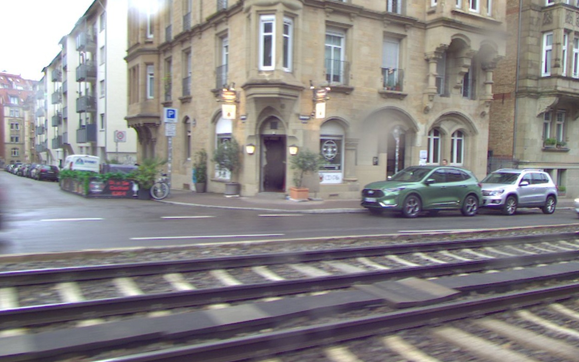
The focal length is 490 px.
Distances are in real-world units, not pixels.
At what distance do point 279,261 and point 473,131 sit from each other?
19.3 metres

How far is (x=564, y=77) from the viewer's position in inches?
1031

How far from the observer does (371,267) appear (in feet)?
24.6

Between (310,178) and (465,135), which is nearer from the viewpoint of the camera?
(310,178)

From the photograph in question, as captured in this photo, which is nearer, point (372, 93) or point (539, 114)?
point (372, 93)

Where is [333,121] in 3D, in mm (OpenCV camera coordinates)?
(1778, -2340, 20024)

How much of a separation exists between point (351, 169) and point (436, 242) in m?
11.0

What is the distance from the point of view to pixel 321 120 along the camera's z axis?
19.7 meters

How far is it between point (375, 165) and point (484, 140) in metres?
6.78

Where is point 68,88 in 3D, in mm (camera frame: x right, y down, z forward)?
(-24098, -9604, 53168)

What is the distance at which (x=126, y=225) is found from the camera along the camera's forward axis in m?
10.6

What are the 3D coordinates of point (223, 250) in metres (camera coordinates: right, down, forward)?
(-1.03, 1.05, 7.67)

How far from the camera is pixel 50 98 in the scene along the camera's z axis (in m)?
62.6

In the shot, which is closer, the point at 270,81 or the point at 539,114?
the point at 270,81

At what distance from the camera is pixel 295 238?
8535 millimetres

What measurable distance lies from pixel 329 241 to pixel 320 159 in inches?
375

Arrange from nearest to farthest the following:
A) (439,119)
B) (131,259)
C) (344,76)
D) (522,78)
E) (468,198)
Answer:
1. (131,259)
2. (468,198)
3. (344,76)
4. (439,119)
5. (522,78)

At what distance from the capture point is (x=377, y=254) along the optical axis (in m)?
8.31

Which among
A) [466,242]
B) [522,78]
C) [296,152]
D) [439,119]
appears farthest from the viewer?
[522,78]

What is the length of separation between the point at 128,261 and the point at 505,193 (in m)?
15.4

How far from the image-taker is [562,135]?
28.5 meters

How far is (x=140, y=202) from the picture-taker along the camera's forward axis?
16.2 meters

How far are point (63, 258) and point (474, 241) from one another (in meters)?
7.54
